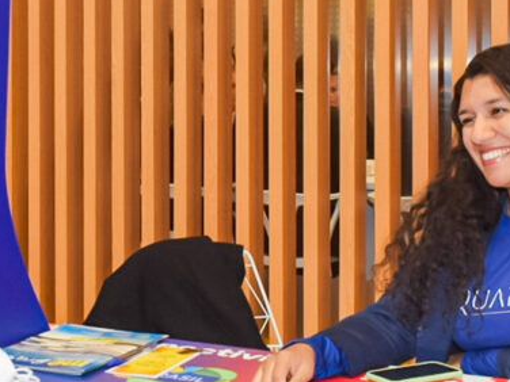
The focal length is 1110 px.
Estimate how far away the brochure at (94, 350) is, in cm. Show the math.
Opposite edges: (6, 351), (163, 336)
Actual size ≈ 33.9 cm
Apparent size = √((163 − 6)² + (351 − 336)²) = 158 px
Distance from the camera = focal length × actual size ÷ apparent size = 1110 × 33.9 ÷ 158 = 238.2 cm
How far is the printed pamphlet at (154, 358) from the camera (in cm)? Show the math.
Opposite edges: (117, 376), (194, 346)
Actual size ≈ 16.8 cm
Apparent size = √((194 − 117)² + (376 − 346)²) = 83 px
Distance from the camera = focal length × actual size ÷ apparent size = 1110 × 16.8 ÷ 83 = 224.7 cm
